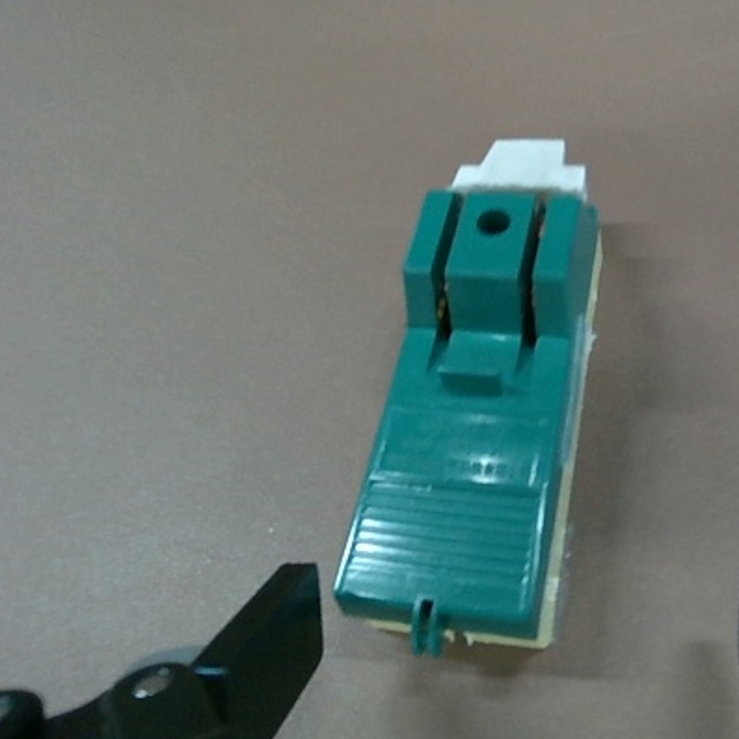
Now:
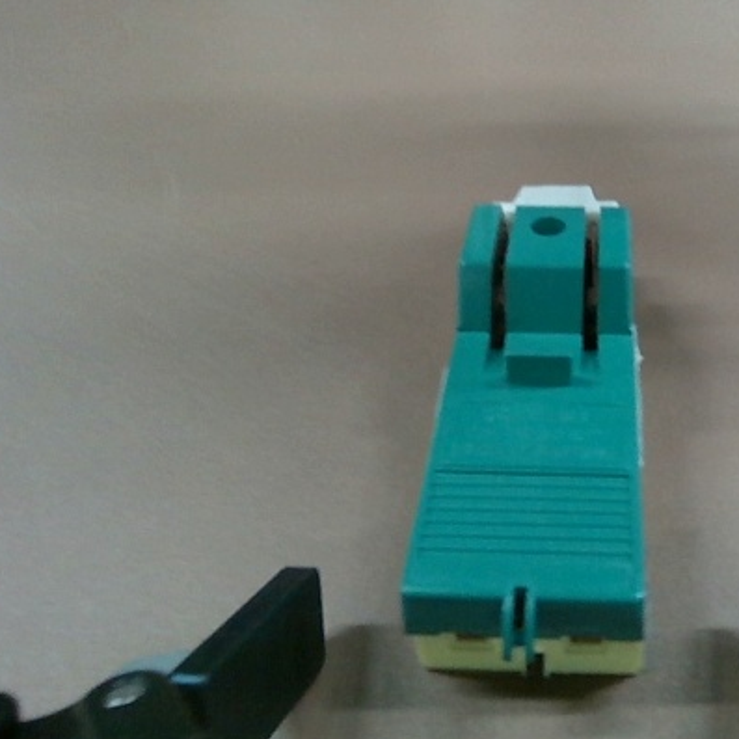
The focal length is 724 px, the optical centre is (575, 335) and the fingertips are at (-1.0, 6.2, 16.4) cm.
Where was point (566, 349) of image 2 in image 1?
[502, 352]
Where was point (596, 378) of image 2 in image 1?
[526, 388]
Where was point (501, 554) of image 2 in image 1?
[416, 566]
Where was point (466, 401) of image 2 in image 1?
[405, 407]
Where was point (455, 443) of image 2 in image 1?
[390, 454]
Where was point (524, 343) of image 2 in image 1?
[465, 344]
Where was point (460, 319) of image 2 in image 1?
[409, 316]
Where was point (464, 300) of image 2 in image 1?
[411, 300]
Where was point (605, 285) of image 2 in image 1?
[541, 294]
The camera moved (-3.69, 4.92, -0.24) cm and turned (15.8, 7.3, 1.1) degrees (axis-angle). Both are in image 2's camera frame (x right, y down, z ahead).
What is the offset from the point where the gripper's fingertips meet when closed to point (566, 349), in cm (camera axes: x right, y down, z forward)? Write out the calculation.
Match in image 1: (502, 352)
Lens distortion: small
With the camera's turn undone = (502, 352) rotated by (-15.8, -7.3, -1.1) degrees = (403, 564)
Disparity in y = 564 − 349 = 215 px
Pixels from centre = 564 − 335 = 229 px
Depth = (focal length × move down − pixels from centre × move ahead) ÷ disparity = (724 × 4.92 − 229 × (-0.24)) ÷ 215 = (3562.08 − (-54.96)) ÷ 215 = 3617.04 ÷ 215 = 16.8 cm
Right of the camera = (x − centre x) × depth ÷ focal length = (566 − 575) × 16.8 ÷ 724 = -0.2 cm
Down from the camera = (y − centre y) × depth ÷ focal length = (349 − 335) × 16.8 ÷ 724 = 0.3 cm
From the fingertips = (right, down, depth) − fingertips = (-0.2, 0.3, 16.8) − (-1.0, 6.2, 16.4) = (0.8, -5.9, 0.4) cm
Between the fingers? no
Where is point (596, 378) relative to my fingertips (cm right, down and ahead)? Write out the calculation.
Match in image 1: (526, 388)
Lens distortion: small
With the camera's turn undone = (526, 388) rotated by (-15.8, -7.3, -1.1) degrees = (429, 603)
Disparity in y = 603 − 378 = 225 px
Pixels from centre = 603 − 335 = 268 px
Depth = (focal length × move down − pixels from centre × move ahead) ÷ disparity = (724 × 4.92 − 268 × (-0.24)) ÷ 225 = (3562.08 − (-64.32)) ÷ 225 = 3626.4 ÷ 225 = 16.1 cm
Right of the camera = (x − centre x) × depth ÷ focal length = (596 − 575) × 16.1 ÷ 724 = 0.5 cm
Down from the camera = (y − centre y) × depth ÷ focal length = (378 − 335) × 16.1 ÷ 724 = 1.0 cm
From the fingertips = (right, down, depth) − fingertips = (0.5, 1.0, 16.1) − (-1.0, 6.2, 16.4) = (1.5, -5.2, -0.3) cm
Between the fingers? no
